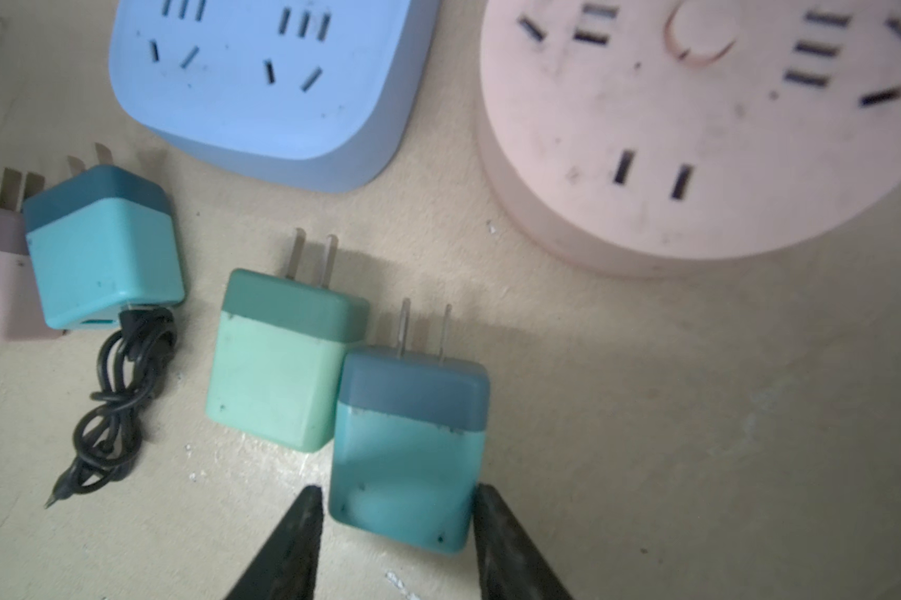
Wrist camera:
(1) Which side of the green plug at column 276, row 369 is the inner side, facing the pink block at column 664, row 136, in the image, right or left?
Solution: right
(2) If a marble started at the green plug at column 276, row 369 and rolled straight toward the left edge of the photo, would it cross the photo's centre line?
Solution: no
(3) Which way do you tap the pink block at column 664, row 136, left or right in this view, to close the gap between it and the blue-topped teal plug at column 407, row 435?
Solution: left
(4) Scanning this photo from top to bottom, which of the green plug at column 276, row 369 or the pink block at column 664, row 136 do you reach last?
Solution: the green plug
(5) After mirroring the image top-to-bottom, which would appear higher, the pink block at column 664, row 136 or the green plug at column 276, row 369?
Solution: the green plug
